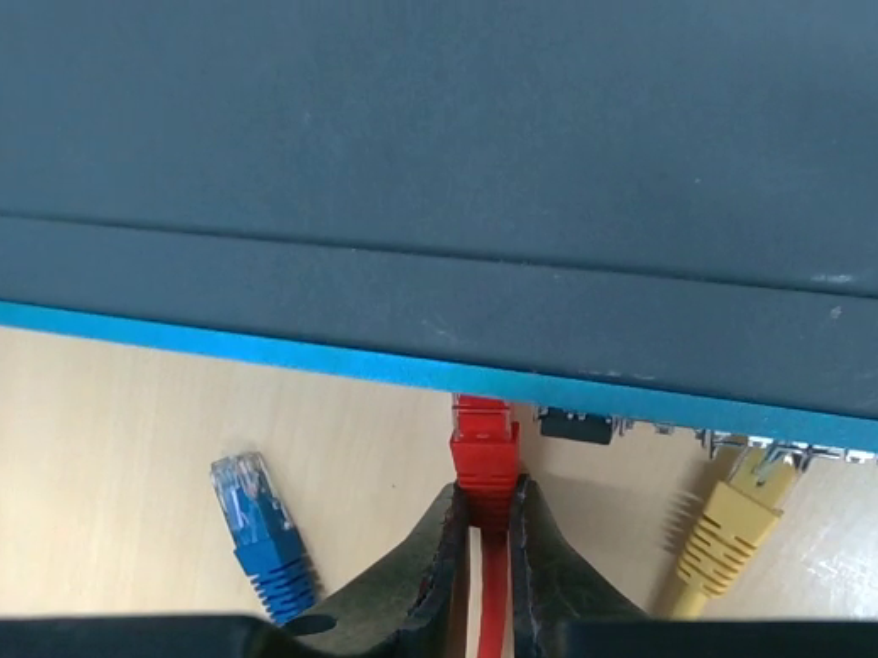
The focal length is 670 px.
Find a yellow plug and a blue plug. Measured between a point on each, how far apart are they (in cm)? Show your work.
Yellow plug: at (741, 511), depth ≈ 12.5 cm
Blue plug: at (271, 553), depth ≈ 16.0 cm
Gap across the image ≈ 10.3 cm
Depth gap = 16.0 - 12.5 = 3.5 cm
Distance = √(gap across the image² + depth gap²) = √(10.3² + 3.5²) = 10.9 cm
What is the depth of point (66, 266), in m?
0.11
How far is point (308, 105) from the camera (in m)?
0.09
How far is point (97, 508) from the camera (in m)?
0.18
